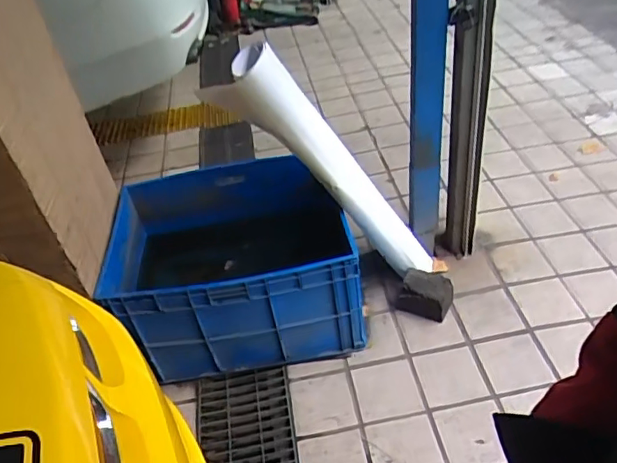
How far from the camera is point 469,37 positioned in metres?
1.634

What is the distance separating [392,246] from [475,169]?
0.435m

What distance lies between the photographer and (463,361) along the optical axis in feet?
6.081

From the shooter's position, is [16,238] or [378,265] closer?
[16,238]

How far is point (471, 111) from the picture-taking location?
182.9 cm

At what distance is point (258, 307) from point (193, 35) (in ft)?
5.472

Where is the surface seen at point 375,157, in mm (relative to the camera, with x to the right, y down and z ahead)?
(341, -373, 2771)

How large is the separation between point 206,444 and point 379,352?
0.655 meters

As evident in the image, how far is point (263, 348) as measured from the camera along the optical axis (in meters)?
1.850

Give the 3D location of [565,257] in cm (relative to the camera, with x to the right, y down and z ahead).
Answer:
(94.6, 9.6, 200.8)

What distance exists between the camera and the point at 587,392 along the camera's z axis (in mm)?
435

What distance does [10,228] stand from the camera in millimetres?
1468

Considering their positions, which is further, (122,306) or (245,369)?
(245,369)

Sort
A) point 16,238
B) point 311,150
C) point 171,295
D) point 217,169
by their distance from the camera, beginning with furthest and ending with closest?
point 217,169 > point 311,150 > point 171,295 > point 16,238

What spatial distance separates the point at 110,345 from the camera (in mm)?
1061

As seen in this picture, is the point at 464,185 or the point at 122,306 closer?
the point at 122,306

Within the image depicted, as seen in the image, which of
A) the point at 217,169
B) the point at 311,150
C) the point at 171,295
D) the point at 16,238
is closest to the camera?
the point at 16,238

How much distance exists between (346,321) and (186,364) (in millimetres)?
567

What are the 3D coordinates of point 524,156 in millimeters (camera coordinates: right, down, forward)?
(1029, -357, 2608)

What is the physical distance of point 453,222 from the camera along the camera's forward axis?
7.259 feet

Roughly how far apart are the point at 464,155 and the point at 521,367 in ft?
2.534

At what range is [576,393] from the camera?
44.8cm

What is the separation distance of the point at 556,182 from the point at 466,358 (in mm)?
1121
